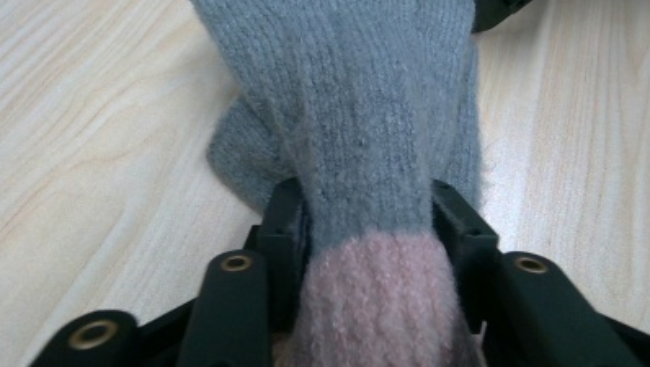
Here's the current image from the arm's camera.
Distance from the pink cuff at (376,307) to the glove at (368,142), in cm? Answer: About 3.5 centimeters apart.
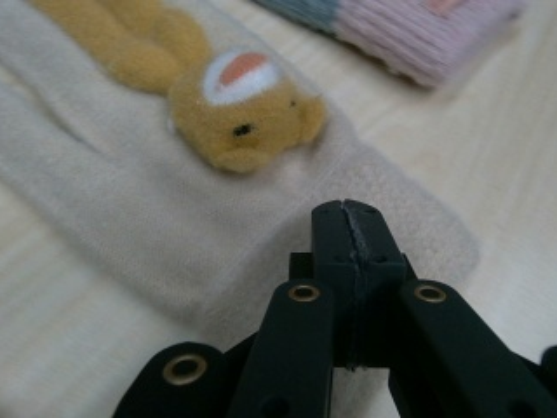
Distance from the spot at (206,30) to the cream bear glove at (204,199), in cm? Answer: About 7.9 centimeters apart.
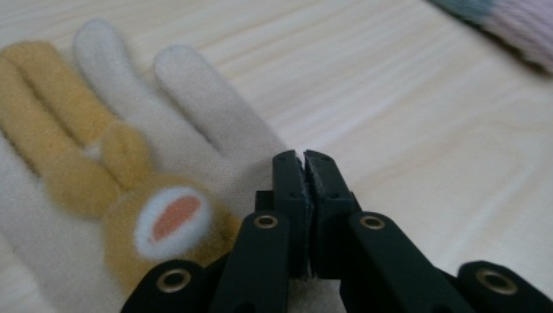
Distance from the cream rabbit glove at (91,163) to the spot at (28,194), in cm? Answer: About 2.5 centimeters apart.
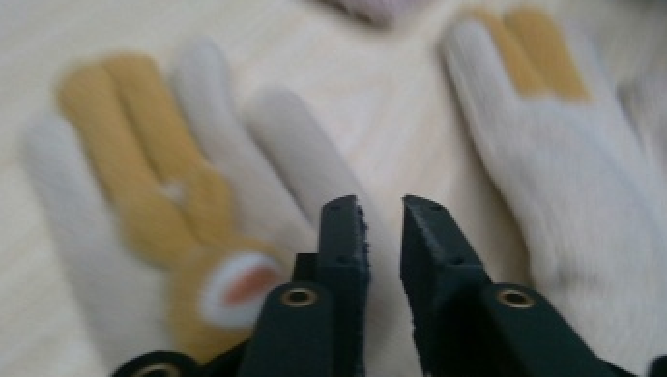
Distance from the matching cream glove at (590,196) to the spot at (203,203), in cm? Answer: About 13.2 centimeters apart.
